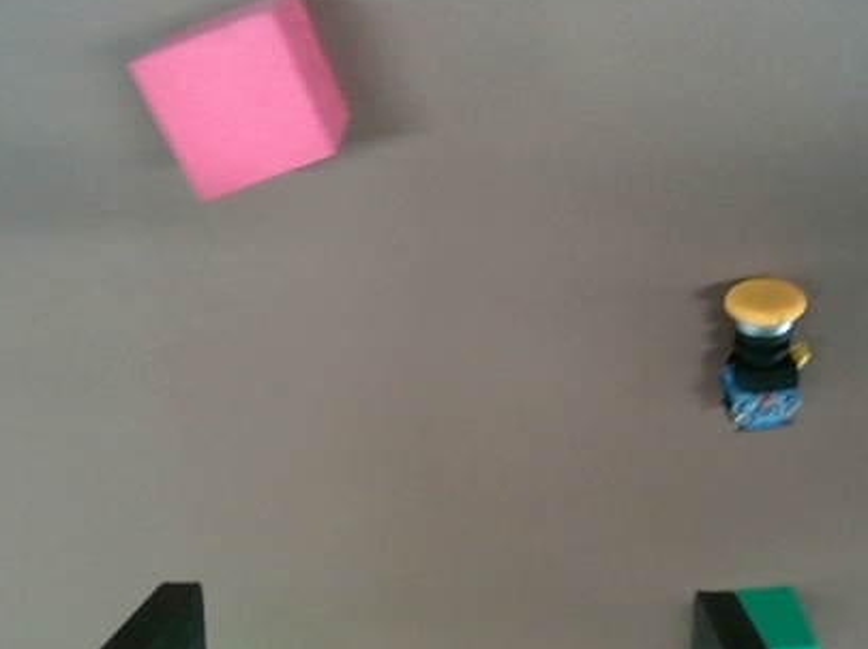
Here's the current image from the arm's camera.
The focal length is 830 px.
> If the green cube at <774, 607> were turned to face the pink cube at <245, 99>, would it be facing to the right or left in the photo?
left
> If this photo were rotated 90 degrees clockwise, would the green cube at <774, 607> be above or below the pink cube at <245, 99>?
below
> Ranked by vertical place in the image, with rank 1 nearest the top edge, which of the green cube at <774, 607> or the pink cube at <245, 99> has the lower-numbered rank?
the pink cube
